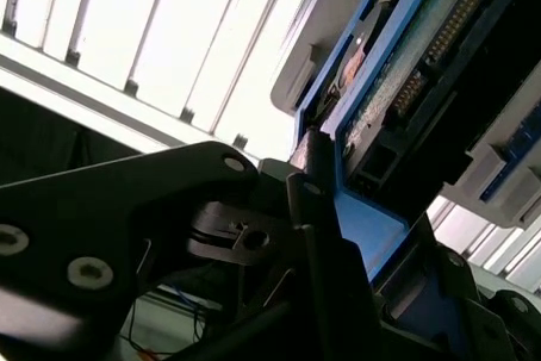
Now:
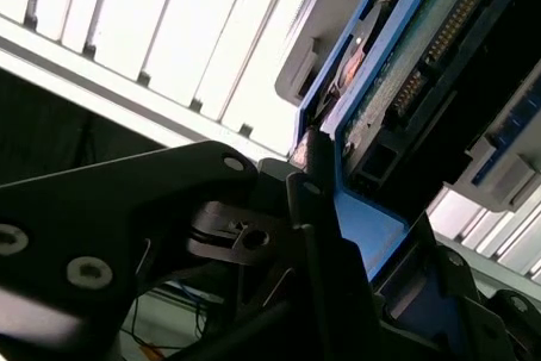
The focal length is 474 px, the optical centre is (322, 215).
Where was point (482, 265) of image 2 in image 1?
[489, 280]
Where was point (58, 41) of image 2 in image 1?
[39, 47]
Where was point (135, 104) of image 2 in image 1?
[122, 114]
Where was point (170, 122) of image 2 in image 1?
[160, 133]
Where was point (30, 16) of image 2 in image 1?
[9, 21]
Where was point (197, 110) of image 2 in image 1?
[188, 121]
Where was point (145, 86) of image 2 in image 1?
[133, 96]
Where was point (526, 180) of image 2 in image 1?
[537, 196]
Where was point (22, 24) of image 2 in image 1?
[0, 30]
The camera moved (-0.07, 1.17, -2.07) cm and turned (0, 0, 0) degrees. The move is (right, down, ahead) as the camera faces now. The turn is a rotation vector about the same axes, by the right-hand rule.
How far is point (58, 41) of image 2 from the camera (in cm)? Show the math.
Same point in image 1: (39, 47)
Lens distortion: small
Without the rotation = (39, 47) rotated by (0, 0, 0) degrees = (39, 47)
Parallax in x = 39 - 58 = -19 px
Pixels from centre = 39 - 322 = -283 px
Depth = (focal length * move right - pixels from centre * move ahead) / parallax = (474 * (-0.07) - (-283) * (-2.07)) / (-19) = (-33.18 - 585.81) / (-19) = -618.99 / (-19) = 32.6 cm
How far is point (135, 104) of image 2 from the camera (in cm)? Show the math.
Same point in image 1: (122, 114)
Lens distortion: small
Without the rotation = (122, 114) rotated by (0, 0, 0) degrees = (122, 114)
Parallax in x = 122 - 135 = -13 px
Pixels from centre = 122 - 322 = -200 px
Depth = (focal length * move right - pixels from centre * move ahead) / parallax = (474 * (-0.07) - (-200) * (-2.07)) / (-13) = (-33.18 - 414) / (-13) = -447.18 / (-13) = 34.4 cm
